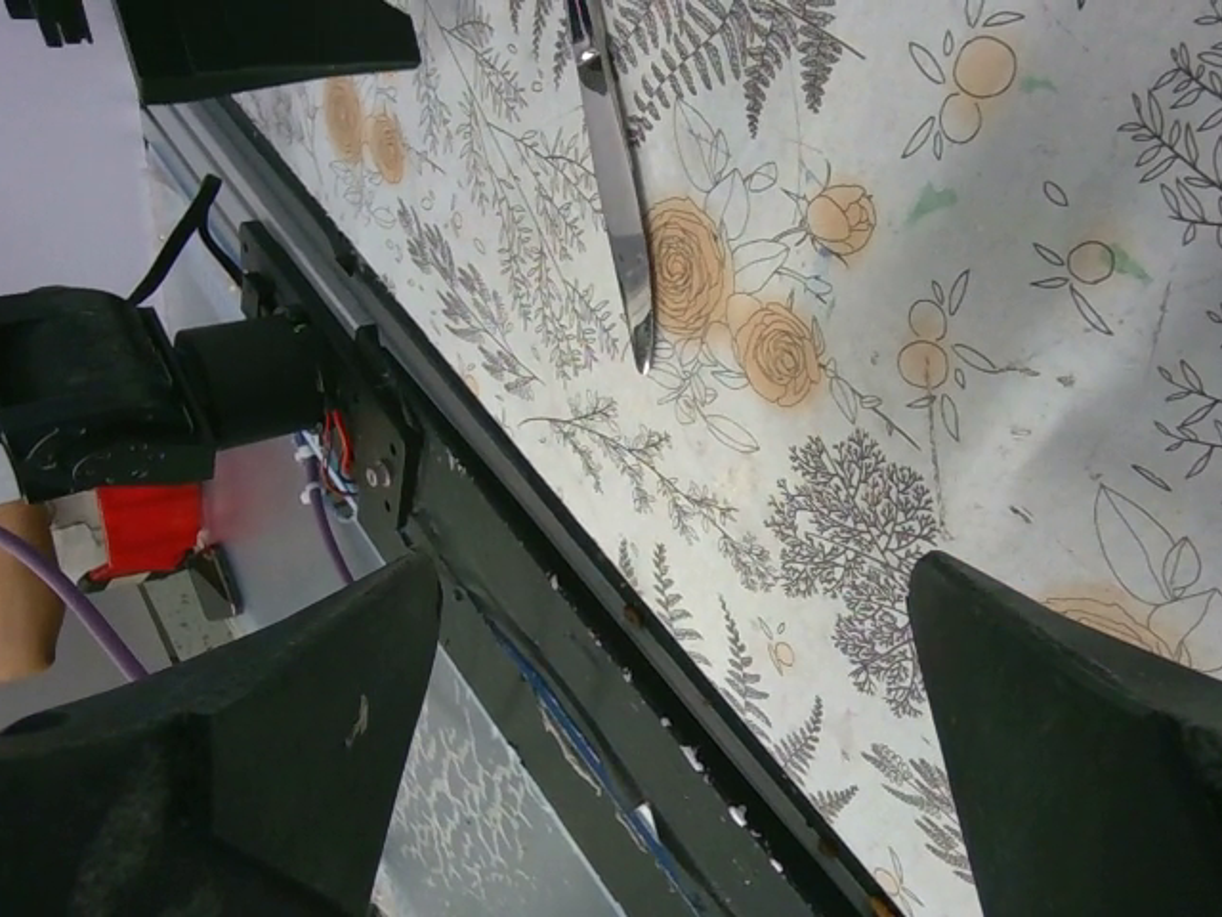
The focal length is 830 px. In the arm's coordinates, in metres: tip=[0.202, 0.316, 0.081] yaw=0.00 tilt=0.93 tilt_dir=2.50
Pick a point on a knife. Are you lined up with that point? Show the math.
Knife: pixel (600, 90)
Spot straight below the gripper: (907, 463)
Offset right in the image ≈ -0.108 m
Offset up in the image ≈ 0.086 m
Image right, in the arm's axes = (cos(yaw), sin(yaw)) = (cos(0.00), sin(0.00)) = (1.000, 0.000)
Image up, in the arm's axes = (-sin(yaw), cos(yaw)) = (0.000, 1.000)
Move = offset right · image right + offset up · image up = -0.108 · (1.000, 0.000) + 0.086 · (0.000, 1.000) = (-0.108, 0.086) m
Target = tip + move = (0.202, 0.316) + (-0.108, 0.086) = (0.094, 0.402) m
Length of the move = √((-0.108)² + 0.086²) = 0.138 m
Lined up (within 0.02 m)? 0.138 ≥ 0.02, so no
